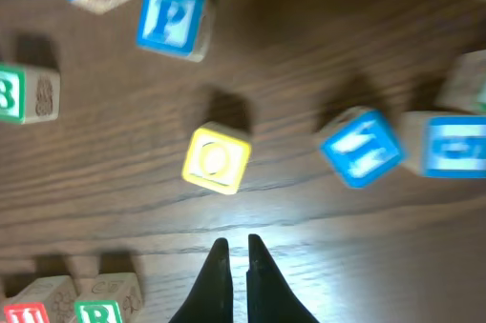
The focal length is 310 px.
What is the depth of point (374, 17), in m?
0.169
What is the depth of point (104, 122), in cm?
20.1
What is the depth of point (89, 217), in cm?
21.6
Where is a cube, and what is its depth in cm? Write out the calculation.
Pixel: (221, 148)
Endpoints: (189, 148), (245, 167)
Span in pixels = √((245 - 189)² + (167 - 148)²) = 59 px
Real span ≈ 3.1 cm
Depth = focal length × real span / span in pixels = 310 × 3.1 / 59 = 16.3 cm
